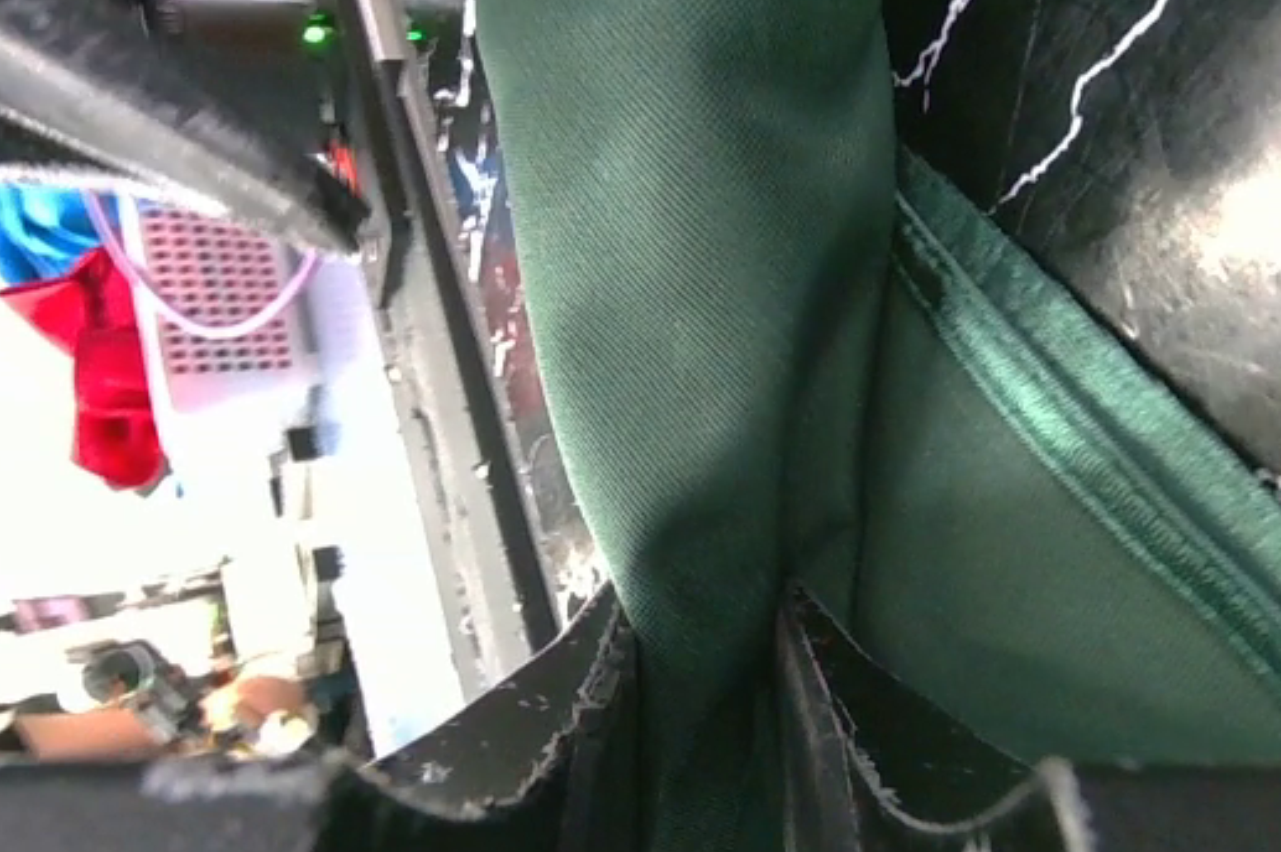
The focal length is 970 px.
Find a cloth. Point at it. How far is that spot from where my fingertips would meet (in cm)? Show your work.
Where the fingertips would meet: at (711, 593), depth ≈ 14.9 cm
Cloth: at (83, 308), depth ≈ 67.8 cm
Ahead = object depth - fingertip depth = 67.8 - 14.9 = 52.9 cm
Right of the fingertips ≈ -45.1 cm
Down from the fingertips ≈ -13.1 cm
Distance = sqrt(ahead^2 + right^2 + down^2) = sqrt(52.9^2 + (-45.1)^2 + (-13.1)^2) = 70.7 cm
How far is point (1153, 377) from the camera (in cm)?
9.7
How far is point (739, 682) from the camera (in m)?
0.129
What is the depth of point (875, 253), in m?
0.122
